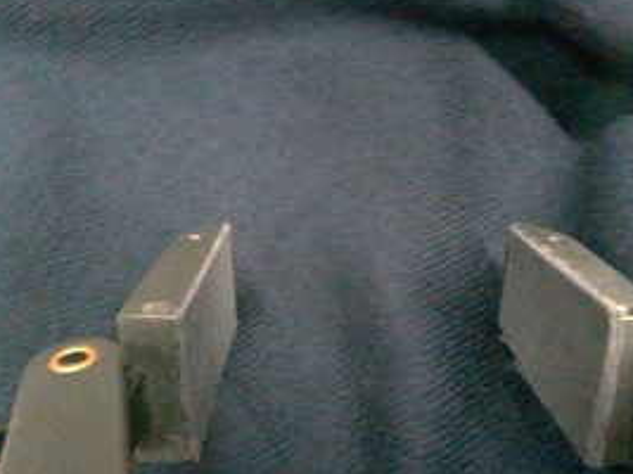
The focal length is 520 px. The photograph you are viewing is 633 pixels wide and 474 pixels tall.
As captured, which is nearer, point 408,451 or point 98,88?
point 408,451

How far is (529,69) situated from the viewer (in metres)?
0.145

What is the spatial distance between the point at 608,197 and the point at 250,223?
86mm

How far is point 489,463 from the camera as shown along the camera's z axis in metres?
0.114

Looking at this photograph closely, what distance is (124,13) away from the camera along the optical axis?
14.1cm

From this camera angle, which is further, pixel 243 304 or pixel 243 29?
pixel 243 29

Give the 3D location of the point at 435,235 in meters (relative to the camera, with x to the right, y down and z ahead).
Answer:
(0.030, 0.000, 0.128)

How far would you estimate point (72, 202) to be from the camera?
0.433ft

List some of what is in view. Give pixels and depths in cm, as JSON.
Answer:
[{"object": "fabric", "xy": [318, 126], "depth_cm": 14.1}]

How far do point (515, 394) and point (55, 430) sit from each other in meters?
0.081

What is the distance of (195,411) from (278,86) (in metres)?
0.096

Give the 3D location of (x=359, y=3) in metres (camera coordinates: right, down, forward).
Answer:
(0.012, -0.065, 0.143)

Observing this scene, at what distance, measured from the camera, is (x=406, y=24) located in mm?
147

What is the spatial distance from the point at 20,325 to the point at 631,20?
6.62 inches

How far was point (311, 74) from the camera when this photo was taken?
0.145m

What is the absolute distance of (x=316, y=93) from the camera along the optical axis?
0.472ft

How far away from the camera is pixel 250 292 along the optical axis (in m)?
0.115

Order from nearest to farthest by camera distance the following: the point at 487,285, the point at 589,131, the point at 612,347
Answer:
the point at 612,347 → the point at 487,285 → the point at 589,131
